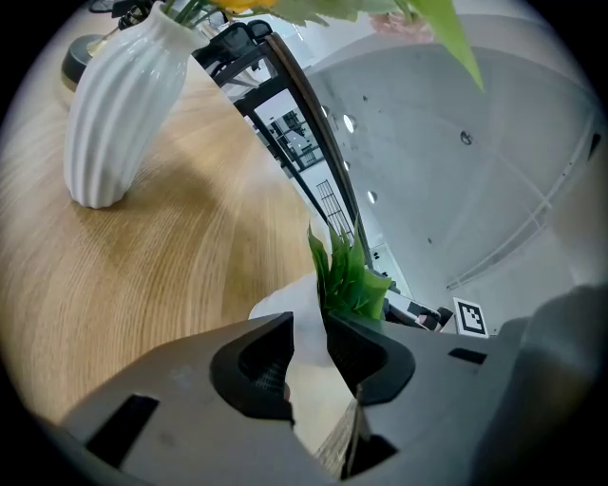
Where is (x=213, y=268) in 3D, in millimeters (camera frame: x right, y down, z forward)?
(-101, 29, 140)

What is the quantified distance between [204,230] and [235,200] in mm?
90

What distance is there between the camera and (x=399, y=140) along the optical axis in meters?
2.87

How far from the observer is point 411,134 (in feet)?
7.78

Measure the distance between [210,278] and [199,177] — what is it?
0.14 m

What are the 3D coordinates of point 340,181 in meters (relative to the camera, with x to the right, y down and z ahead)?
(0.191, -0.331, 0.746)

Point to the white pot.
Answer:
(291, 305)

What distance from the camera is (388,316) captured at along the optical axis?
18.9 centimetres

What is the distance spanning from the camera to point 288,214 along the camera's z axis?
1.364ft

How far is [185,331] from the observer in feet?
0.28

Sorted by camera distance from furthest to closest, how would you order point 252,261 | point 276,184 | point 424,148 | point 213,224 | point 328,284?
point 424,148 > point 276,184 > point 252,261 > point 213,224 > point 328,284

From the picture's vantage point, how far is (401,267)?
4.89 m

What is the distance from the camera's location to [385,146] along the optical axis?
11.818 ft

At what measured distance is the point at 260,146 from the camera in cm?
44.3

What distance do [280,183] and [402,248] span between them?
5.77m

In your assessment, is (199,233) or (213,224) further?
(213,224)

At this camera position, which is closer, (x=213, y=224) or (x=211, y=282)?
(x=211, y=282)

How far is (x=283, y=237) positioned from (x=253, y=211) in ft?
0.33
